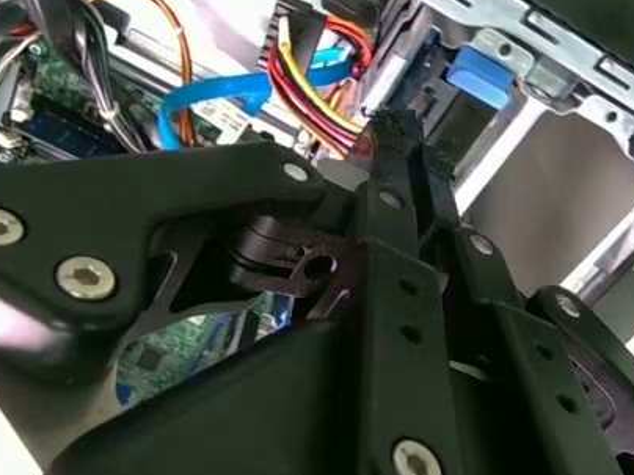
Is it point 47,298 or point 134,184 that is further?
point 134,184

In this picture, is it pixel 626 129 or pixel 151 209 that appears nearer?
pixel 151 209

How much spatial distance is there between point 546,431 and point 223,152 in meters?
0.07

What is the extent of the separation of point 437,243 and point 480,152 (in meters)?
0.06

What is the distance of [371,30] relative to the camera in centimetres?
22.4

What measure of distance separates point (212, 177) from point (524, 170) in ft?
0.77

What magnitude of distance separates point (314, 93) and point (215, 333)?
263 mm

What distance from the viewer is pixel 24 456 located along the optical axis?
0.07 metres

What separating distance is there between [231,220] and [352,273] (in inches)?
0.86

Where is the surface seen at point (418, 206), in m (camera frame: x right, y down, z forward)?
(0.023, -0.007, 0.142)

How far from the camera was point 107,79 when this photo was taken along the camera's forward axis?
0.839ft

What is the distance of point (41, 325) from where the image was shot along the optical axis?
6.6cm

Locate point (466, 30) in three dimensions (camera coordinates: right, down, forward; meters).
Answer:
(0.039, -0.054, 0.157)

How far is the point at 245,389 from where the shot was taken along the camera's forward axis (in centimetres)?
7.3

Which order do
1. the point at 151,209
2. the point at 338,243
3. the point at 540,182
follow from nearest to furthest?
the point at 151,209, the point at 338,243, the point at 540,182

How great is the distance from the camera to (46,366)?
0.226 feet

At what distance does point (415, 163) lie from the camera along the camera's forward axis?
0.15 meters

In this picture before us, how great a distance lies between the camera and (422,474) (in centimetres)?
6.4

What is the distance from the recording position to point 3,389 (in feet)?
0.22

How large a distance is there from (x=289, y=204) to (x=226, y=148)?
15 mm

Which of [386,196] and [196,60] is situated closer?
[386,196]

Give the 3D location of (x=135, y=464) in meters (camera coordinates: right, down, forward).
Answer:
(-0.017, 0.021, 0.060)

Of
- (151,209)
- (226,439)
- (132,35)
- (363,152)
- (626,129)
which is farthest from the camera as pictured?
(132,35)
